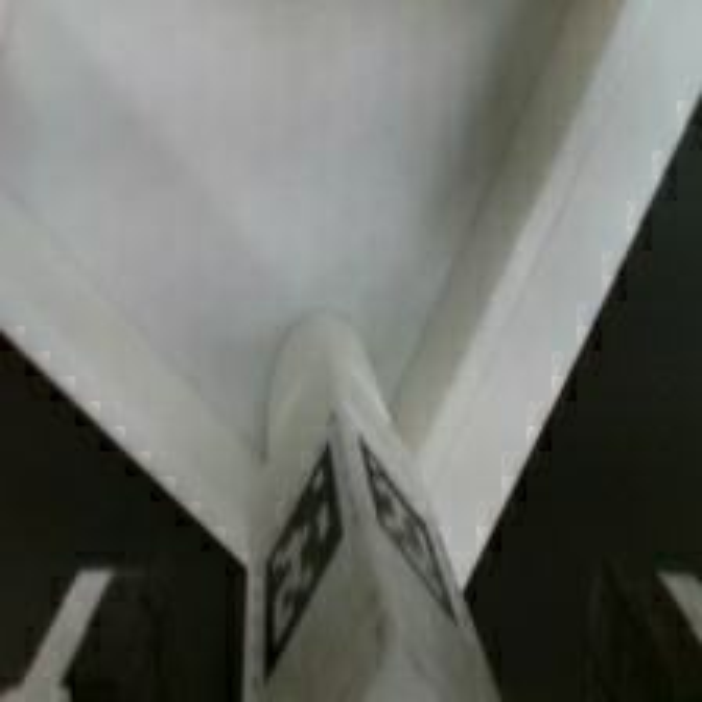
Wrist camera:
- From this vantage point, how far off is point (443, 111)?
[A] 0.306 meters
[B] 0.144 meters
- B
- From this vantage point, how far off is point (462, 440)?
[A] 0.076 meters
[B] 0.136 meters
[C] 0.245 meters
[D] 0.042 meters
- B
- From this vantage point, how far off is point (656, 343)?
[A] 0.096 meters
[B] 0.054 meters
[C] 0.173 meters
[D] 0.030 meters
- C
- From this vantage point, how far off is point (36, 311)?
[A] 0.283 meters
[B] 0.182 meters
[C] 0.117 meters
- C
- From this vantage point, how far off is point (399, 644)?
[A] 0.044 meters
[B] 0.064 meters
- B
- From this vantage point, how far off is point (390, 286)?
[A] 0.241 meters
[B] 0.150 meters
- B
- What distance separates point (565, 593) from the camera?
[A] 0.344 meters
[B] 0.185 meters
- B
